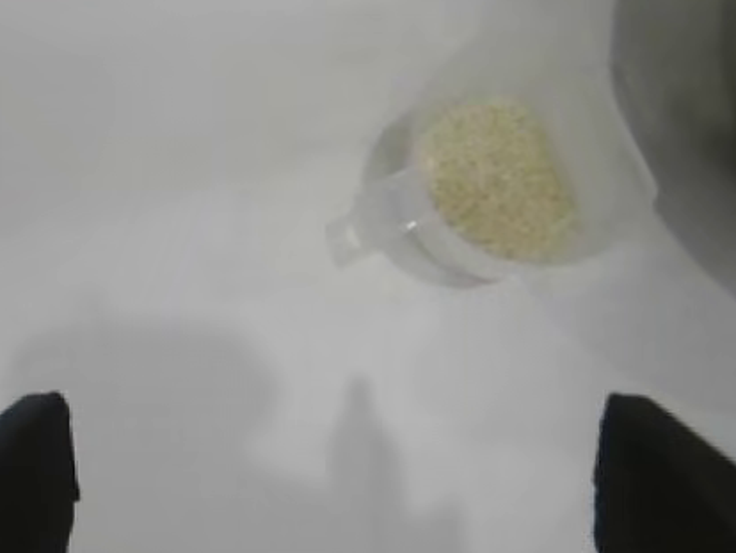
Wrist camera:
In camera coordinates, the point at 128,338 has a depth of 30.4 cm.
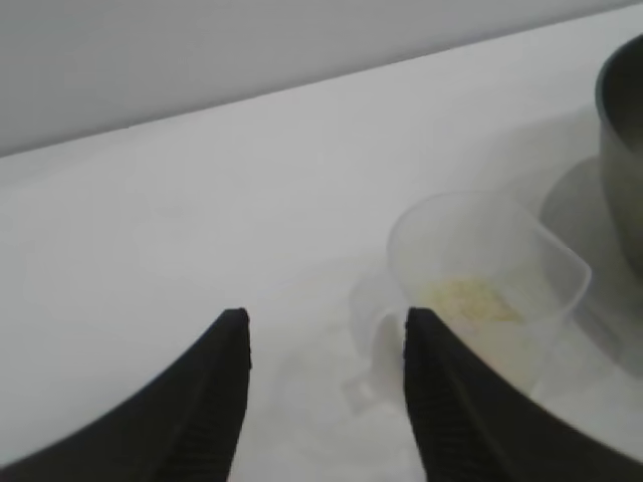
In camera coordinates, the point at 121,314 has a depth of 27.5 cm.
